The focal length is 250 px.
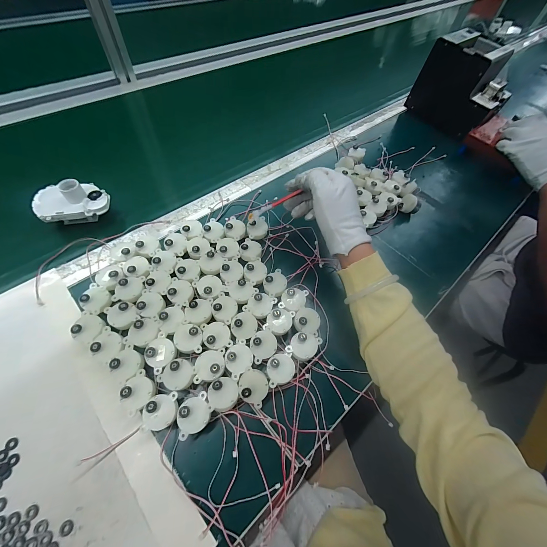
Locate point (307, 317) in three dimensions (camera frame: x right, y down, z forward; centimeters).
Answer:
(4.3, 5.6, 31.4)

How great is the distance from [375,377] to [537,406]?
3.671 ft

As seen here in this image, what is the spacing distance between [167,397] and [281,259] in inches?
8.99

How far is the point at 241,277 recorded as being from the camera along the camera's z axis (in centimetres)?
34.1

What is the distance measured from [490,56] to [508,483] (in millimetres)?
695

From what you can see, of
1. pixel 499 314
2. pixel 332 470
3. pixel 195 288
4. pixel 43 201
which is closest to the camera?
pixel 195 288

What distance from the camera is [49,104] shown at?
0.573 metres

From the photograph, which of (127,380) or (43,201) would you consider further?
(43,201)

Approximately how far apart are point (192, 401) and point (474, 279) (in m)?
0.645

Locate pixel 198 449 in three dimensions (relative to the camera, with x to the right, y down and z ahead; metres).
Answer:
(-0.080, 0.186, 0.263)

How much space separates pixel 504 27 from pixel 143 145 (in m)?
1.308

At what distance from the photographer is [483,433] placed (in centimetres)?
22.8

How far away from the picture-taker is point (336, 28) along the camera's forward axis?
3.159ft

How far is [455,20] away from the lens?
50.60 inches

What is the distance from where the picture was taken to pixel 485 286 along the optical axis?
0.577m

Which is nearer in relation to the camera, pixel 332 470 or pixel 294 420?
pixel 294 420

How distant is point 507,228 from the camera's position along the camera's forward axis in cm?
71.7

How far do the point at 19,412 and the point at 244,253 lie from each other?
30.1 centimetres

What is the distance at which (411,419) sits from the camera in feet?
0.858

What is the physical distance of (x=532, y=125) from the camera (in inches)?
17.76

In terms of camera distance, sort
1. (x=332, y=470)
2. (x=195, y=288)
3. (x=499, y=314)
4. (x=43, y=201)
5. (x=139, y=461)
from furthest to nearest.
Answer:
(x=499, y=314), (x=332, y=470), (x=43, y=201), (x=195, y=288), (x=139, y=461)

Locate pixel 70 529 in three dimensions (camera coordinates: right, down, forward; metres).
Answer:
(-0.181, 0.227, 0.222)

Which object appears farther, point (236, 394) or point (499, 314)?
point (499, 314)
